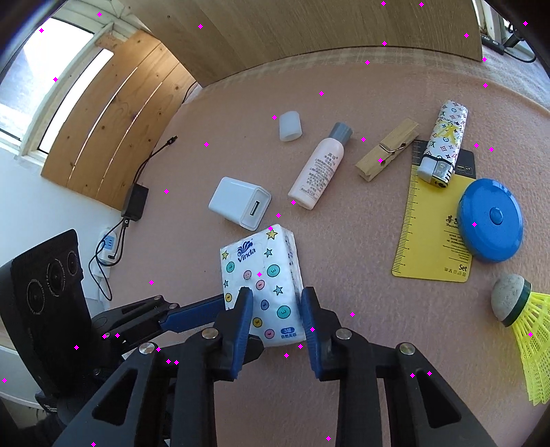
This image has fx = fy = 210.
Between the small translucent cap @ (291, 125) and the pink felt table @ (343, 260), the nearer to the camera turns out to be the pink felt table.
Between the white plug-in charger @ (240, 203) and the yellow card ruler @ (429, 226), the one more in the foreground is the yellow card ruler.
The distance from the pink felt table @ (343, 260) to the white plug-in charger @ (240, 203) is 3.5 inches.
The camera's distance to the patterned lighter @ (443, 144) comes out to 3.8 inches.
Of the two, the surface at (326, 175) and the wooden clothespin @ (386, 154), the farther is the surface at (326, 175).
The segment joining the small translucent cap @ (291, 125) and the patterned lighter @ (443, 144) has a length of 5.2 inches.
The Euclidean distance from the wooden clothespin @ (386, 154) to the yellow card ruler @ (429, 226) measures 2.1 inches.
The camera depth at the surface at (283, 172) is 7.0 inches.
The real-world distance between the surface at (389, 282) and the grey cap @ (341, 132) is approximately 4.4 inches.
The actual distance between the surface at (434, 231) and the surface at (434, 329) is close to 2.3 inches.
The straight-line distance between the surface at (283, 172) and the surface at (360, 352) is 6.0 inches.
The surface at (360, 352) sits 2.6 inches from the camera.
